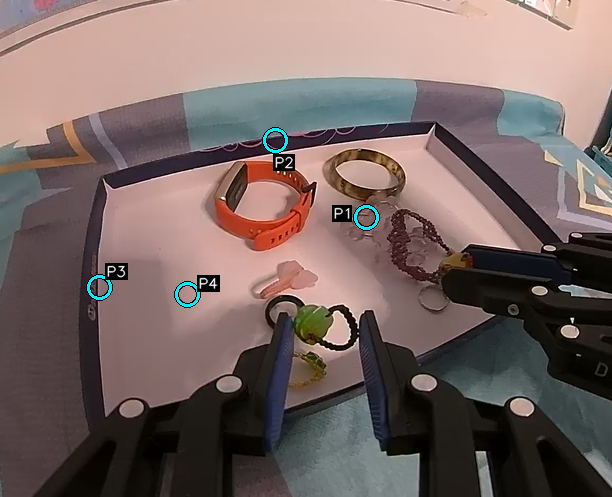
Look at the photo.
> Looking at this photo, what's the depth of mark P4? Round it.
18 cm
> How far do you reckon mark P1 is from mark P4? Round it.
13 cm
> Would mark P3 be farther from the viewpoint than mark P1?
No
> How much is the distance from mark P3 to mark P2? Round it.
16 cm
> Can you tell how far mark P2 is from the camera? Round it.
24 cm
